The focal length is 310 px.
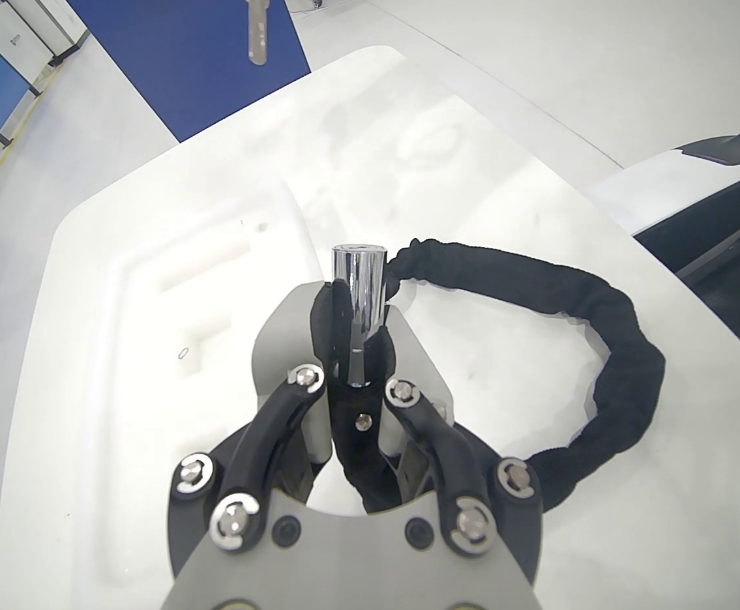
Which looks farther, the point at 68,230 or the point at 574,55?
the point at 574,55

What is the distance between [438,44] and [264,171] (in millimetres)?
1820

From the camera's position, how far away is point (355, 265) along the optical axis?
9.8cm

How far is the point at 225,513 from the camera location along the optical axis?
0.057m

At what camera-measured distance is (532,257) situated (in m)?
0.238

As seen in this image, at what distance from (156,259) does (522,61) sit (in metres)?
1.756

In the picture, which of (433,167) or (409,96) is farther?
(409,96)

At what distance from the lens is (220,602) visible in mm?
47

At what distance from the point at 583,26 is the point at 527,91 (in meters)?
0.573

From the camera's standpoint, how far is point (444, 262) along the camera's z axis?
0.770 ft

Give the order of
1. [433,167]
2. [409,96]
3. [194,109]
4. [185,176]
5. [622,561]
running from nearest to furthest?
[622,561] < [433,167] < [409,96] < [185,176] < [194,109]

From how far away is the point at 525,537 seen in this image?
0.062 metres

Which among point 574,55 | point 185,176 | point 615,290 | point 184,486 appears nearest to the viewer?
point 184,486

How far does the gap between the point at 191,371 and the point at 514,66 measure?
5.847ft

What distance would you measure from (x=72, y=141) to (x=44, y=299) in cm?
324.6

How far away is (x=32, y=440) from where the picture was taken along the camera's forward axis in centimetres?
26.9

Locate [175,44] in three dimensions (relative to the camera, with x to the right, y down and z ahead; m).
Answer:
(-0.437, -0.590, 0.656)

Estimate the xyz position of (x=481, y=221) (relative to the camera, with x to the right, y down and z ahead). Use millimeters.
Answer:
(93, -69, 265)

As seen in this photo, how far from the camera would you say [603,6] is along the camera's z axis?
4.776 feet

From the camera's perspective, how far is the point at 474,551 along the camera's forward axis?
0.055 metres

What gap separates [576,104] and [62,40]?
6.714m

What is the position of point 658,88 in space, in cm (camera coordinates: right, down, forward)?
(108.4, -81.4, 112.7)
